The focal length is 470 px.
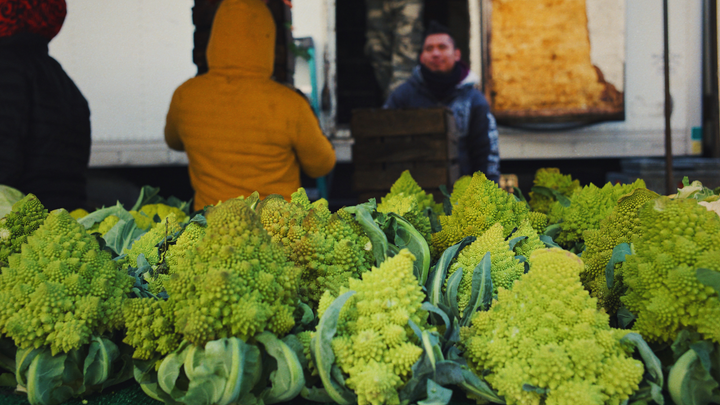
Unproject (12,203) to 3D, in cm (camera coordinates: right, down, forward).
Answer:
(-100, 0, 134)

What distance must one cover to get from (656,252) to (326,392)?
23.3 inches

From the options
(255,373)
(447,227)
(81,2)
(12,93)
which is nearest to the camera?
(255,373)

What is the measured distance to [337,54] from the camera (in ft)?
21.9

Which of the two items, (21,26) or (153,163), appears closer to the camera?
(21,26)

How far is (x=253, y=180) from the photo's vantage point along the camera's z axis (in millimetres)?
2045

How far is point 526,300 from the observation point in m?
0.77

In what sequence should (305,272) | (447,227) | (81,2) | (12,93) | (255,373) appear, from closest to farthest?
(255,373)
(305,272)
(447,227)
(12,93)
(81,2)

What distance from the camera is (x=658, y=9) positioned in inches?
174

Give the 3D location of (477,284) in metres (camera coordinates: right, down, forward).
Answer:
(0.22, 0.15, 0.87)

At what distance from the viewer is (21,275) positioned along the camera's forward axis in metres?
0.81

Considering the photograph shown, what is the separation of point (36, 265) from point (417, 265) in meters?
0.70

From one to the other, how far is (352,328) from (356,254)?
0.17 metres

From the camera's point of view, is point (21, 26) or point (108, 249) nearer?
point (108, 249)

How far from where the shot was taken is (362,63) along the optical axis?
21.0 feet

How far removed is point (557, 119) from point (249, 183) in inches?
133

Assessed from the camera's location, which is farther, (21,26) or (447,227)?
(21,26)

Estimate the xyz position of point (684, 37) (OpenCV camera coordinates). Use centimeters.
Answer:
(306, -155, 440)

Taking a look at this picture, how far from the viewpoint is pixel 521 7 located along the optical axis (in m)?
4.33

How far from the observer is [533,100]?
441 cm

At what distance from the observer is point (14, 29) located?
185 centimetres

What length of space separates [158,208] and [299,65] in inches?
134

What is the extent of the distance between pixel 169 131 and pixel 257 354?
5.51ft
